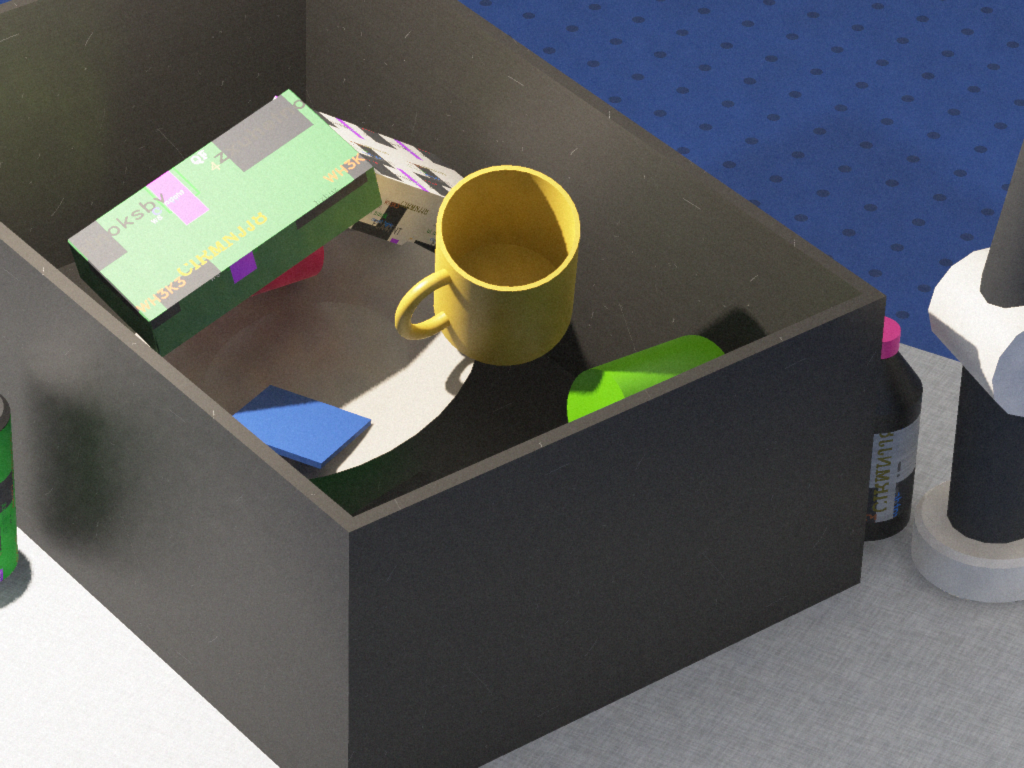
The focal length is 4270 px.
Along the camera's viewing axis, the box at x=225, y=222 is 2.63 metres out.
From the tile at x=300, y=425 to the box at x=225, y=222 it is 0.13 metres.
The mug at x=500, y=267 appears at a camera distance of 2.69 metres.
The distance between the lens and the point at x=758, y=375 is 2.54 metres.
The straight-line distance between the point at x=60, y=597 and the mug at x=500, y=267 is 0.34 metres.
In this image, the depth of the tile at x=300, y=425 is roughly 2.64 metres.
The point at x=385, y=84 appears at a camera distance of 2.94 metres.
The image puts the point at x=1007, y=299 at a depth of 2.59 metres.
